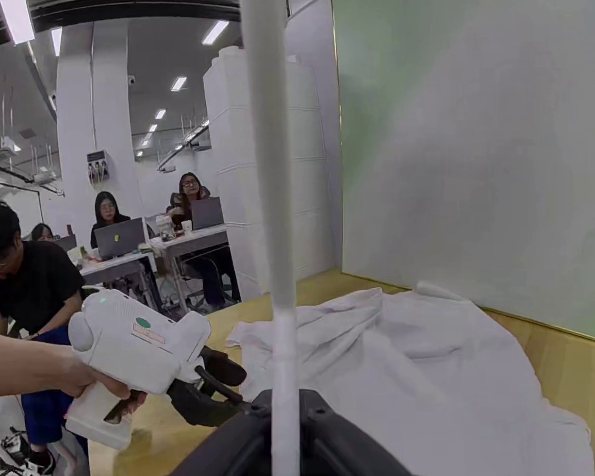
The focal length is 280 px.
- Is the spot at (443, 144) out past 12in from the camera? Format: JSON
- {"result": true}
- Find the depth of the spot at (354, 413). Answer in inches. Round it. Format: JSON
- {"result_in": 12}
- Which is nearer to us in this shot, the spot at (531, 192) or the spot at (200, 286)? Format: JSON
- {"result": "spot at (531, 192)"}
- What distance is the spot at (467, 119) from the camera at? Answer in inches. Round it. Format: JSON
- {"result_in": 19}
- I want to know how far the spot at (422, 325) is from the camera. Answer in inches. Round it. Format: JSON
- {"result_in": 19}
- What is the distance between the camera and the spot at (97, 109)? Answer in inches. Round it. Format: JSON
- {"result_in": 106}
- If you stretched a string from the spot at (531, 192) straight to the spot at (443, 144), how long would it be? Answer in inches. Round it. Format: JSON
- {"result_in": 8}
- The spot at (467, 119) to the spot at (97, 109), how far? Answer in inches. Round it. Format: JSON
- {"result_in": 154}
